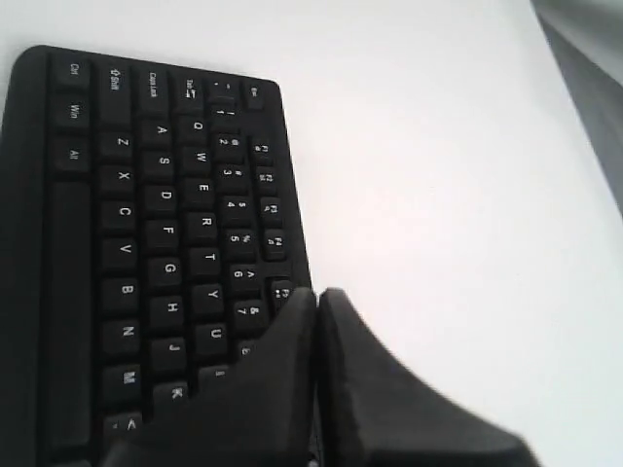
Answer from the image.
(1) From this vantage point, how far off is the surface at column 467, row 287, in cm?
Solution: Estimated at 32.8 cm.
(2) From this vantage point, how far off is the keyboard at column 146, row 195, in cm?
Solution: Estimated at 22.8 cm.
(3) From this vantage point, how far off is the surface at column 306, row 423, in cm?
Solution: Estimated at 6.2 cm.
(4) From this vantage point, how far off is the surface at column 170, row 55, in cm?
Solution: Estimated at 29.0 cm.
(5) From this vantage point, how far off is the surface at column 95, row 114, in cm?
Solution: Estimated at 23.5 cm.
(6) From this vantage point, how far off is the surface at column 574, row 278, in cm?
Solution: Estimated at 38.3 cm.
